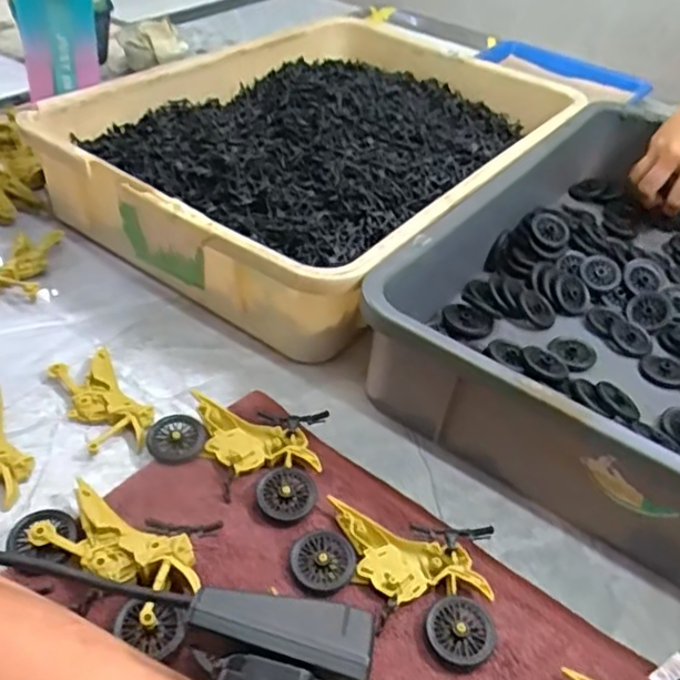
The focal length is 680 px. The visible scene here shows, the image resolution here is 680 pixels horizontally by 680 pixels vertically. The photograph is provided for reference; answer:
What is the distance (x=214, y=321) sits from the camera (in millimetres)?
556

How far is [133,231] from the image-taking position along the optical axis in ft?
1.891

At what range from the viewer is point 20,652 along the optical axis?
0.749ft

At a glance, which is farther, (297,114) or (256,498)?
(297,114)

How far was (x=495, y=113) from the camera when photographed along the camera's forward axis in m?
0.849

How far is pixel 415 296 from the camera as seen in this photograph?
52.2cm

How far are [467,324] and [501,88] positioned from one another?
410 mm

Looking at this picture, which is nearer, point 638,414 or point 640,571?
point 640,571

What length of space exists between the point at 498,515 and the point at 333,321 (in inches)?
7.03

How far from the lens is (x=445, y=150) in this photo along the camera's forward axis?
714 millimetres

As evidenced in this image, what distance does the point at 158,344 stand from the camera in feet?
1.729

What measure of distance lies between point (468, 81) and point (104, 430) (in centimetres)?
64.3

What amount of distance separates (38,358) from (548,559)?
380 millimetres

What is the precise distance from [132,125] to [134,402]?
1.093 feet

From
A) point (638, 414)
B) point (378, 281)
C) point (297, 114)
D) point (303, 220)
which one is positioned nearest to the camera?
point (378, 281)

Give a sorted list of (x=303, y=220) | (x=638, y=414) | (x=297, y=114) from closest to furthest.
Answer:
(x=638, y=414)
(x=303, y=220)
(x=297, y=114)

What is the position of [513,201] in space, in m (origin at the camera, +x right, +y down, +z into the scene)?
(0.158, -0.127, 0.639)

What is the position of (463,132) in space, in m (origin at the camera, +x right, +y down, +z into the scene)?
(0.135, -0.228, 0.763)

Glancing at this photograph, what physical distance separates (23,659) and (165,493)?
19.1 centimetres

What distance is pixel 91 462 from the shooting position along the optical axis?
0.438 meters

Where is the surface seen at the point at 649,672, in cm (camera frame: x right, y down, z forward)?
(16.9, 18.2, 37.8)

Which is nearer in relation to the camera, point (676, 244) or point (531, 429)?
point (531, 429)

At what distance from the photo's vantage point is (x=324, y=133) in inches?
27.53
